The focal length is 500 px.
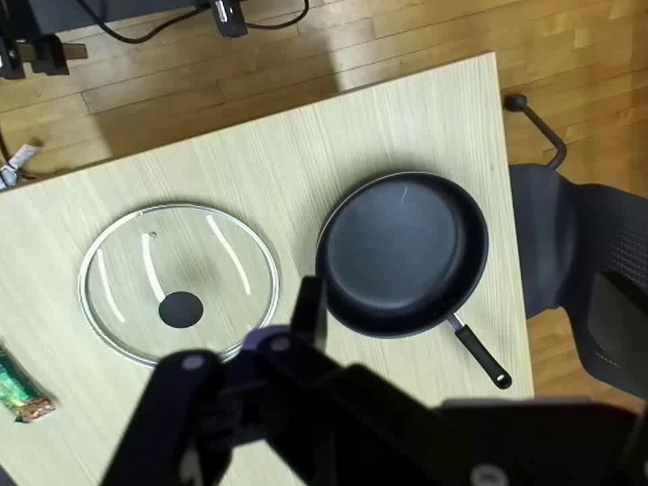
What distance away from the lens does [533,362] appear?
2.03m

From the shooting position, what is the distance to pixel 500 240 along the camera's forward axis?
32.98 inches

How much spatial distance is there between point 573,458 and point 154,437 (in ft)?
0.24

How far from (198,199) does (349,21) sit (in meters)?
0.92

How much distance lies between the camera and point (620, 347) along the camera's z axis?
0.14 m

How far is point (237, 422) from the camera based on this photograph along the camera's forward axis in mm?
118

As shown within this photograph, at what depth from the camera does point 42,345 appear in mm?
758

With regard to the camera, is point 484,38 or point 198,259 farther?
point 484,38

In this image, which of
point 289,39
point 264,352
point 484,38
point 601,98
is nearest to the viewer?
point 264,352

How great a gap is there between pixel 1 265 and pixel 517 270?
0.80 meters

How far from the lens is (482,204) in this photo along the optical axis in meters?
0.81

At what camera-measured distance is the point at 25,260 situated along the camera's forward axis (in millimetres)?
705

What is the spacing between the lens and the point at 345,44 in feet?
4.64

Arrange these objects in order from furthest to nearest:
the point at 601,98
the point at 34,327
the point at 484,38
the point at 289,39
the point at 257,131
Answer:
the point at 601,98 > the point at 484,38 > the point at 289,39 > the point at 34,327 > the point at 257,131

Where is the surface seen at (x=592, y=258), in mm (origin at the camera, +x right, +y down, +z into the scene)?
(616, 36, 1088)

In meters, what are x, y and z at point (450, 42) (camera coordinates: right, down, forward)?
(0.382, -0.603, 1.468)

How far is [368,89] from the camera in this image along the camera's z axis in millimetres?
698

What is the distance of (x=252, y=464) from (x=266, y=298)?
344mm

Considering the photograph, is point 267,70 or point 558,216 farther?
point 267,70

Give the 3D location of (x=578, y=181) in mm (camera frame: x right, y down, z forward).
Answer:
(926, -226, 1737)

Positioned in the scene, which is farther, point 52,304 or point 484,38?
point 484,38

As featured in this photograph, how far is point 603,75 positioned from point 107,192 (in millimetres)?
1602

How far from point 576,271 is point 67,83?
1.36 metres
